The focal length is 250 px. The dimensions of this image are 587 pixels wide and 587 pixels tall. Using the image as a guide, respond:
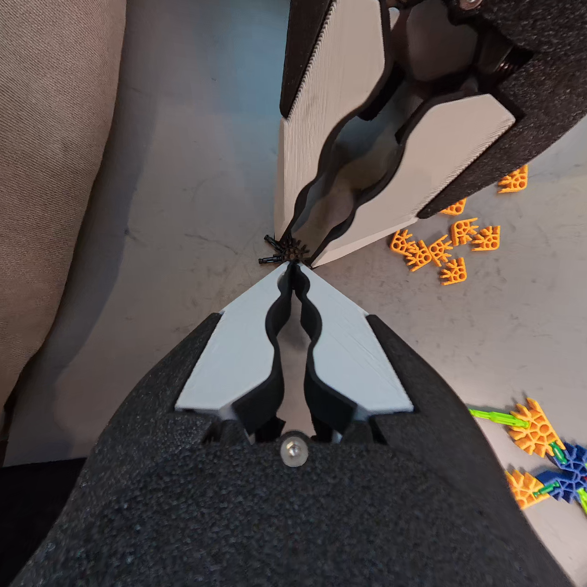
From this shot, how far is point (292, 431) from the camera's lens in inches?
6.09

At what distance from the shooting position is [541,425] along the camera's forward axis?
0.16m

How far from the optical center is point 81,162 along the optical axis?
0.422ft

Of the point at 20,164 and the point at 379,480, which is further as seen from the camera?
the point at 20,164

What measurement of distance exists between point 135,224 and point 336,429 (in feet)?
0.54

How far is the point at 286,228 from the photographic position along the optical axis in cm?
13.8

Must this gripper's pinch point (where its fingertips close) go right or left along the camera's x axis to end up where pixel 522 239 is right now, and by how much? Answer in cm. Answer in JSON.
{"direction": "right", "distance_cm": 14.3}

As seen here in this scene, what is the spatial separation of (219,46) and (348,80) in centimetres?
11.5

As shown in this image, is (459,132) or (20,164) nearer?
(459,132)

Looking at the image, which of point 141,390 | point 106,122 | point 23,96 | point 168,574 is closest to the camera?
point 168,574

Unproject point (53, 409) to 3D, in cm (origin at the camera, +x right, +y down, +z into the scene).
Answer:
(-16.4, 7.9, 16.8)

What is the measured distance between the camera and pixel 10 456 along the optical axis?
17.0 cm

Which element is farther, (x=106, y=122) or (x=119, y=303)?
(x=119, y=303)

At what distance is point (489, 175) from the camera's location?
3.53 inches

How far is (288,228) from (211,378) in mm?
93

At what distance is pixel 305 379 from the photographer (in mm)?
82

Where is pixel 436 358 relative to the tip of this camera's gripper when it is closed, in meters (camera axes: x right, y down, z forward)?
(0.094, 0.057, 0.009)

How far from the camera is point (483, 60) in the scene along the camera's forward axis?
0.07 metres

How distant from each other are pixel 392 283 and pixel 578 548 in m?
0.23

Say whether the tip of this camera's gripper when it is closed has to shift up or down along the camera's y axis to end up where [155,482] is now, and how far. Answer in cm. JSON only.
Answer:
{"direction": "down", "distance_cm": 5.1}

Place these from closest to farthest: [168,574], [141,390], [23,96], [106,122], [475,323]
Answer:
1. [168,574]
2. [141,390]
3. [23,96]
4. [106,122]
5. [475,323]

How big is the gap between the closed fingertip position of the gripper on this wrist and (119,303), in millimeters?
116

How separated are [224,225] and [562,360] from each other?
0.771 feet

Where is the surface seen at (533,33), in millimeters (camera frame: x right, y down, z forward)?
(63, -68, 65)

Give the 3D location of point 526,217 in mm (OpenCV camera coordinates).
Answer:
(144, -47, 153)

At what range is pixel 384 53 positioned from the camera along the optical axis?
79mm

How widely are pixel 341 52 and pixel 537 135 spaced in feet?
0.23
